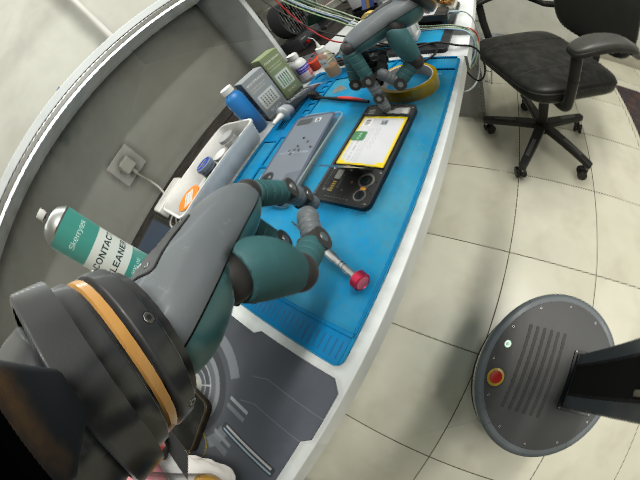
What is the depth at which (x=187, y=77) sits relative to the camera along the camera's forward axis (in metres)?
0.585

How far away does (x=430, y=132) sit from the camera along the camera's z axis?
254 millimetres

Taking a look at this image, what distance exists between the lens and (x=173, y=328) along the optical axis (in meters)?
0.063

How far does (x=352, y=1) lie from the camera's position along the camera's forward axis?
0.658 m

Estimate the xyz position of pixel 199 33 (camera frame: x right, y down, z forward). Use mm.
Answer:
(-368, -631, 554)

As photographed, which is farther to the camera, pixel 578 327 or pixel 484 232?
pixel 484 232

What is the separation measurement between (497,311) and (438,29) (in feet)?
2.773

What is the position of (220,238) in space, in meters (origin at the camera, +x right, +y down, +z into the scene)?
(-0.038, -0.001, 0.094)

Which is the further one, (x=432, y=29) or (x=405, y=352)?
(x=405, y=352)

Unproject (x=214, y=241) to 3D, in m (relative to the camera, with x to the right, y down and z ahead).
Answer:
(-0.039, 0.001, 0.091)

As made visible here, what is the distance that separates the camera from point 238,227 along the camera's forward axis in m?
0.105

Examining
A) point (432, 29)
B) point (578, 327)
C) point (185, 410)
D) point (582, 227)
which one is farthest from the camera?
point (582, 227)

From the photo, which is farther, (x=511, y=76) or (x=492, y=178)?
(x=492, y=178)

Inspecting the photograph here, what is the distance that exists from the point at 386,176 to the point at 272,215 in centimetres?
14.4

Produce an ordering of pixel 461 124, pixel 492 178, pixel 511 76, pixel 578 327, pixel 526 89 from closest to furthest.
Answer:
pixel 578 327 → pixel 526 89 → pixel 511 76 → pixel 492 178 → pixel 461 124

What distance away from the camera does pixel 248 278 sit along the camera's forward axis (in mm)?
97

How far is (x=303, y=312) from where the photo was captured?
225 mm

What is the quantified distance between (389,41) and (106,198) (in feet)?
2.296

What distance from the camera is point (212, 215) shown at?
0.328 feet

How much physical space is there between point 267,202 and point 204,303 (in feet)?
0.289

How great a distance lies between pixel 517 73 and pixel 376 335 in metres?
0.947

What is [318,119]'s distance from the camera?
0.353 metres

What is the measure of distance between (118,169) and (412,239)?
2.264 feet
